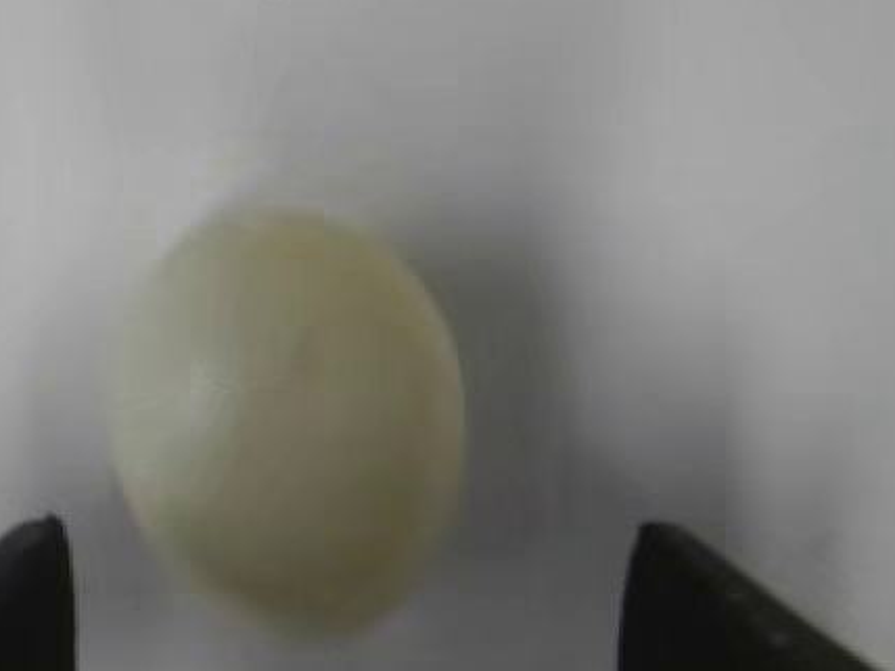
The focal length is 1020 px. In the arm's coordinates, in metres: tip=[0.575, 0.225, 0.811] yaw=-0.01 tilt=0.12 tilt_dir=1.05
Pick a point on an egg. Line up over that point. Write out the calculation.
Egg: at (287, 450)
Spot straight below the gripper: (349, 608)
Error right in the image ≈ -0.007 m
Error up in the image ≈ 0.021 m
Image right, in the arm's axes = (cos(yaw), sin(yaw)) = (cos(-0.01), sin(-0.01)) = (1.000, -0.010)
Image up, in the arm's axes = (-sin(yaw), cos(yaw)) = (0.010, 1.000)
Move = error right × image right + error up × image up = -0.007 × (1.000, -0.010) + 0.021 × (0.010, 1.000) = (-0.007, 0.021) m
New position = tip + move = (0.575, 0.225) + (-0.007, 0.021) = (0.568, 0.246) m
Length of the move = √((-0.007)² + 0.021²) = 0.022 m
Lined up already (within 0.02 m)? 0.022 ≥ 0.02, so no
